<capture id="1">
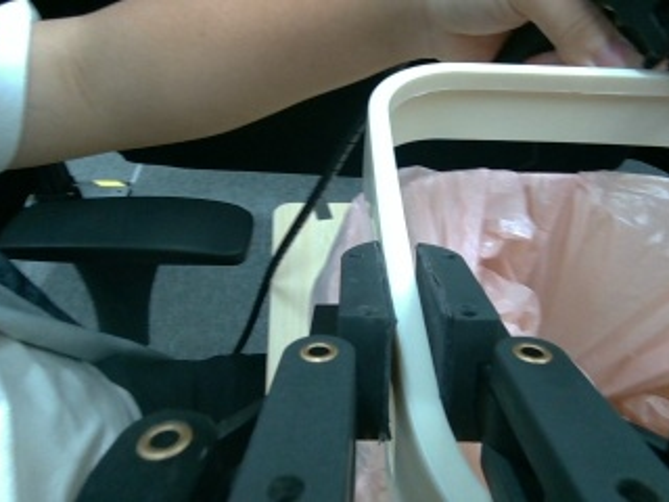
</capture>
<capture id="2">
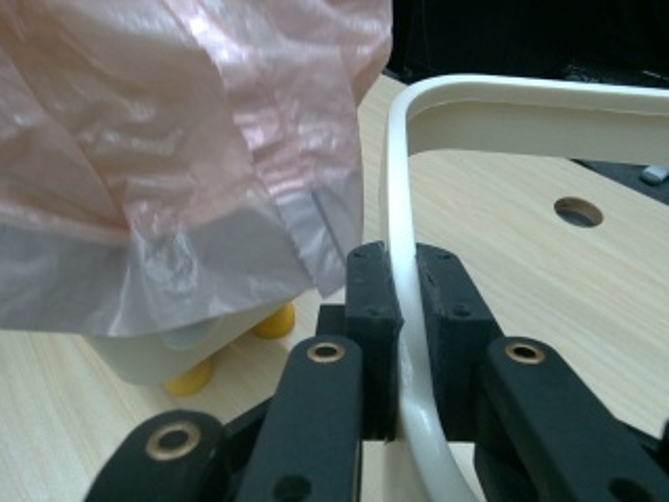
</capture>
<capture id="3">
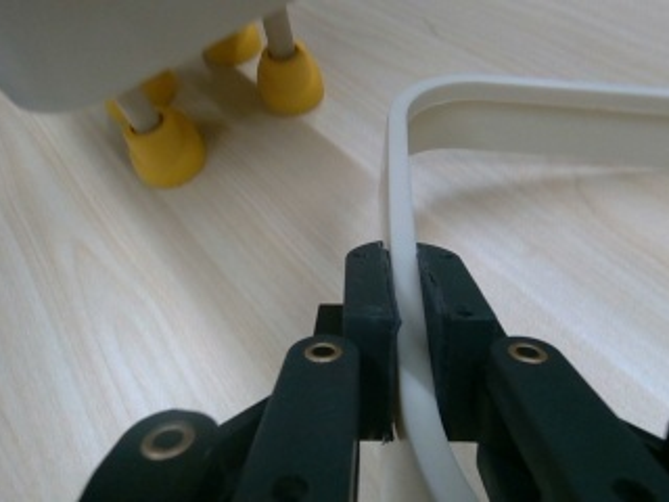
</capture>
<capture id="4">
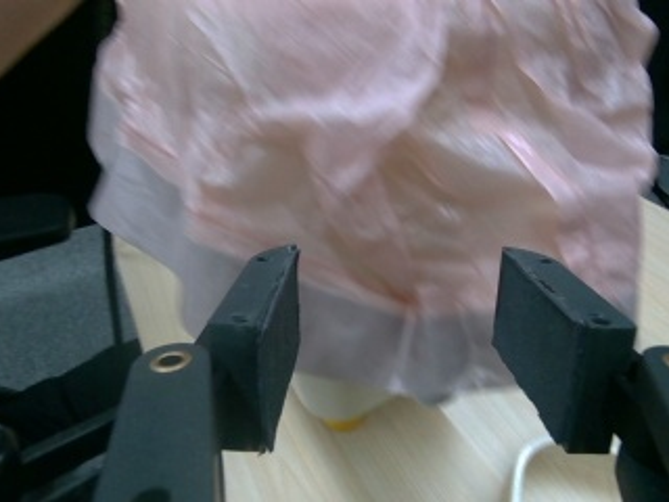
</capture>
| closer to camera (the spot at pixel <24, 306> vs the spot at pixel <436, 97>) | The spot at pixel <436, 97>. |
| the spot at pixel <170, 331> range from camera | 432 mm. |
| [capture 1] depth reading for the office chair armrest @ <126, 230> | 496 mm. |
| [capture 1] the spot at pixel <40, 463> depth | 333 mm. |
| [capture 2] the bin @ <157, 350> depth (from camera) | 236 mm. |
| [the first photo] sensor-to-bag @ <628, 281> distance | 209 mm. |
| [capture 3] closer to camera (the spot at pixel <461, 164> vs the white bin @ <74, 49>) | The white bin @ <74, 49>. |
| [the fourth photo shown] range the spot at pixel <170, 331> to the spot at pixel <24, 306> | 1164 mm. |
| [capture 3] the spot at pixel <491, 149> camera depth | 201 mm. |
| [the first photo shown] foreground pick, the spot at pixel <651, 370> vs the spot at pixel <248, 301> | The spot at pixel <651, 370>. |
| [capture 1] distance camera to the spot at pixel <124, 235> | 491 mm. |
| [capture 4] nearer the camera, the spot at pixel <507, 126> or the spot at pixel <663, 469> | The spot at pixel <663, 469>. |
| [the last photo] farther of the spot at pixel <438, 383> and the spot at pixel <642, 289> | The spot at pixel <642, 289>. |
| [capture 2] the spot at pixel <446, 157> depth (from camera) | 536 mm. |
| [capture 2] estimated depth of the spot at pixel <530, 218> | 458 mm. |
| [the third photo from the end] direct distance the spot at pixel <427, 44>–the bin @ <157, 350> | 1870 mm. |
